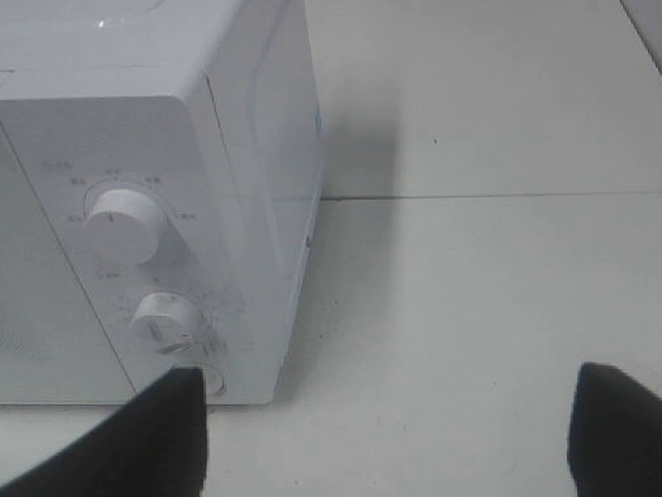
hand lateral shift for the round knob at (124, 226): left 12.6 centimetres
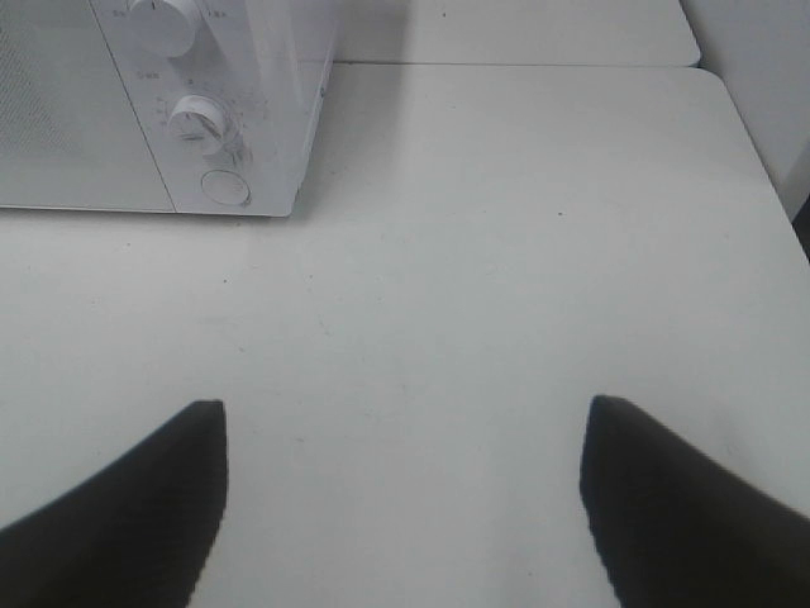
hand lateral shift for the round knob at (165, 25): left 13.0 centimetres
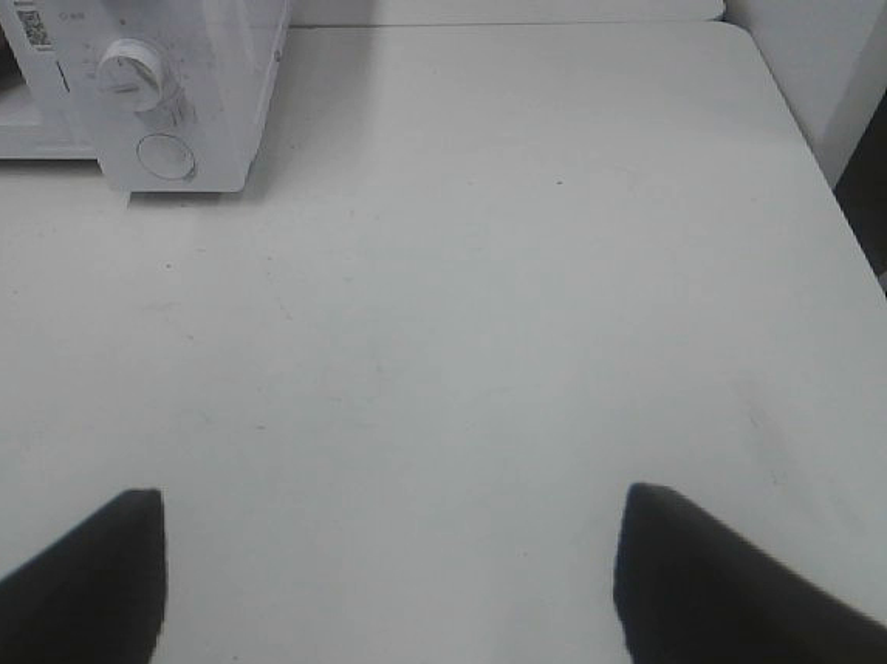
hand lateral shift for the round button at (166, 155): left 13.8 centimetres
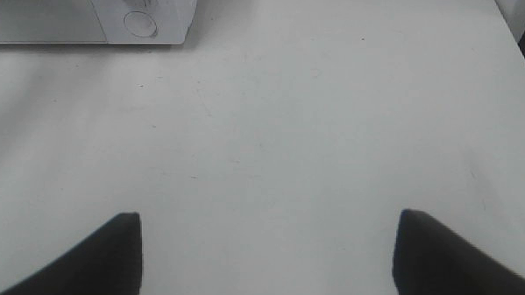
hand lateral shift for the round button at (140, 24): left 13.8 centimetres
